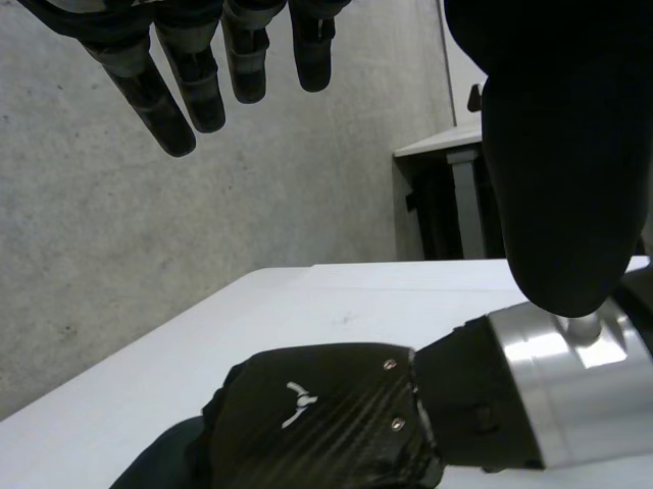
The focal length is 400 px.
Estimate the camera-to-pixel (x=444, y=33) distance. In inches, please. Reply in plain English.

82.3 inches.

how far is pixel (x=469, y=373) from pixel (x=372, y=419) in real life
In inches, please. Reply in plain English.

About 2.2 inches, straight-line.

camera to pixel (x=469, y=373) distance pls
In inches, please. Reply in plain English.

Roughly 7.1 inches.

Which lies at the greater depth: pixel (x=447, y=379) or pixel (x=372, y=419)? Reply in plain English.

The more distant is pixel (x=447, y=379).

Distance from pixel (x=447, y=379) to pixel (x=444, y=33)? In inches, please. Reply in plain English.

91.3 inches

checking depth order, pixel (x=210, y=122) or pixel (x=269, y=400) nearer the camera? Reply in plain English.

Pixel (x=269, y=400) is nearer the lens.

